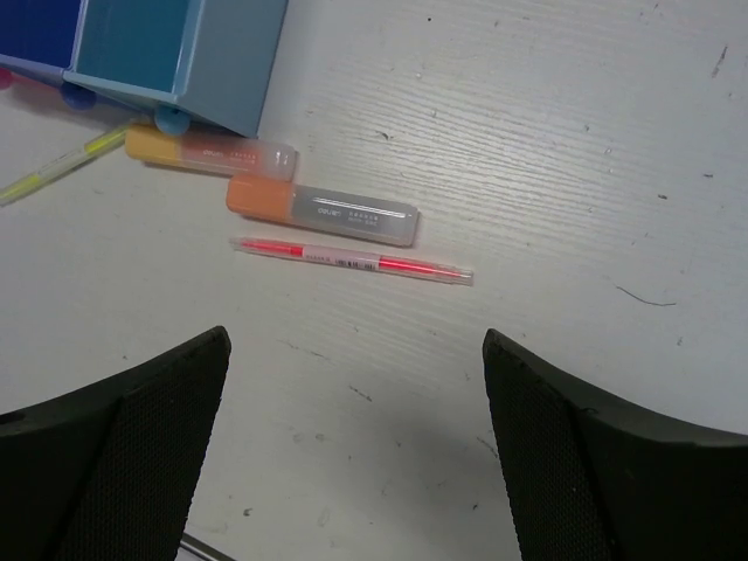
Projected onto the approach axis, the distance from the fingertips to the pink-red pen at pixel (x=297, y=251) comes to 0.112 metres.
